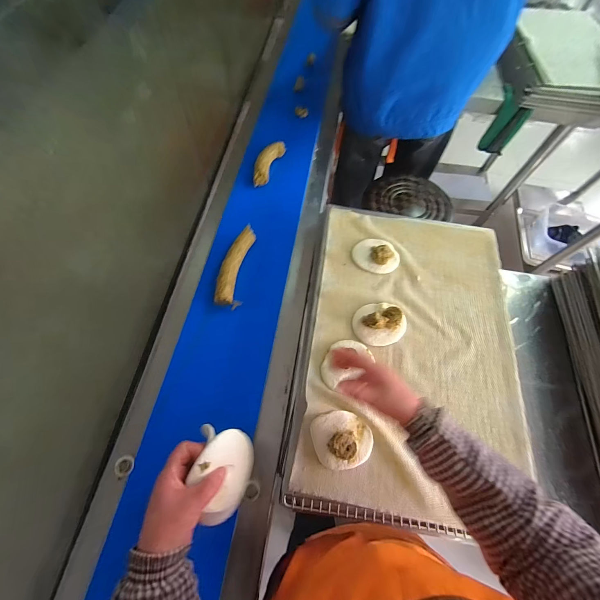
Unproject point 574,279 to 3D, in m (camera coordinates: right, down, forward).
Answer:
(0.655, -0.048, 0.683)

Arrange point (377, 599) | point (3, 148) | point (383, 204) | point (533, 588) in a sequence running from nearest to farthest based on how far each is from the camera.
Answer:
point (377, 599)
point (533, 588)
point (3, 148)
point (383, 204)

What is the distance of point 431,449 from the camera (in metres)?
0.35

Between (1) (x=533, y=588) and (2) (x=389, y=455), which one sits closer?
(1) (x=533, y=588)

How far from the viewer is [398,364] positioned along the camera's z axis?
535 mm

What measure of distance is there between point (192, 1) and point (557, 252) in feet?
8.49

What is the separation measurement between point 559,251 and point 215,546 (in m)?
1.78

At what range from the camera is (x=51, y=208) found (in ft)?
1.97

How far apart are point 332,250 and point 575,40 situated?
1.39 metres

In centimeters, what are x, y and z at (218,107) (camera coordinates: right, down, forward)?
(-63.9, -150.3, 223.7)

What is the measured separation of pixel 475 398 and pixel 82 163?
37.60 inches

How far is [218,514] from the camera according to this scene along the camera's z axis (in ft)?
1.14

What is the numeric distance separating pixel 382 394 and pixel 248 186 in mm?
652

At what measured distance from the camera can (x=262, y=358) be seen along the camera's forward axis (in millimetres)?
639

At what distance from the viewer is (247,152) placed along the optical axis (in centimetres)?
85.4

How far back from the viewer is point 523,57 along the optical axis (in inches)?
41.30

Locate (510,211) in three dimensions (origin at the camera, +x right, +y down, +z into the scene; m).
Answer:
(1.227, -0.513, 1.663)

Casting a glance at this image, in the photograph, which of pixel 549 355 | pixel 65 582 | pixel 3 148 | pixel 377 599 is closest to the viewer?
pixel 377 599

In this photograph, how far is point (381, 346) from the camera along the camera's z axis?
551 mm

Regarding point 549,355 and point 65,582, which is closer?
point 65,582

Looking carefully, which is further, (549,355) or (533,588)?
(549,355)

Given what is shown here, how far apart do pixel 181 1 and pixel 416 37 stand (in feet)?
6.36

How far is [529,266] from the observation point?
1.52m
